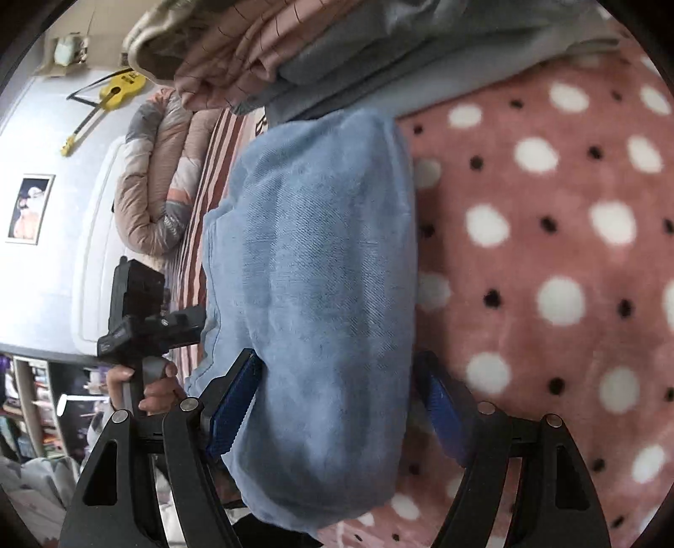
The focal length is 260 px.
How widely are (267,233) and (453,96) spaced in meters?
0.120

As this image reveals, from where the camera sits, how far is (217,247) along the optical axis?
7.38 inches

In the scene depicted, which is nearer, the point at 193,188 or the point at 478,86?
the point at 478,86

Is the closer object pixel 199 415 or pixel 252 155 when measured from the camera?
pixel 199 415

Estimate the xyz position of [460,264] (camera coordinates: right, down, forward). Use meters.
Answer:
(0.054, -0.010, 0.102)

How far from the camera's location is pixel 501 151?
3.38 inches

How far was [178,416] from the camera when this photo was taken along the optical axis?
67 mm

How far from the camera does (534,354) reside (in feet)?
0.242

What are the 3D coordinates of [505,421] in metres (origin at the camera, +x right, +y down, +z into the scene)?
(0.055, 0.043, 0.062)

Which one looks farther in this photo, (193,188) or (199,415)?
(193,188)

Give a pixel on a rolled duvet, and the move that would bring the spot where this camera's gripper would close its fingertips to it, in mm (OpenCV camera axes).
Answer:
(156,177), offset (-606, -407, 542)

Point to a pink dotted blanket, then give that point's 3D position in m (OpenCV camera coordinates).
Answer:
[548, 253], at (0.080, -0.013, 0.073)

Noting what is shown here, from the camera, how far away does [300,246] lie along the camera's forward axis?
0.283ft

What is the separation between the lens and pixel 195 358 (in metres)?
0.448

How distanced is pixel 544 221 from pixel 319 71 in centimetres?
13.9

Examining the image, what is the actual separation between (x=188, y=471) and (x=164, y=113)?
1.071 metres

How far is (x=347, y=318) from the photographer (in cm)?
8.6

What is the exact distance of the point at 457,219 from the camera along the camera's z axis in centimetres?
10.4

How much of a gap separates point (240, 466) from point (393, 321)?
0.100 metres
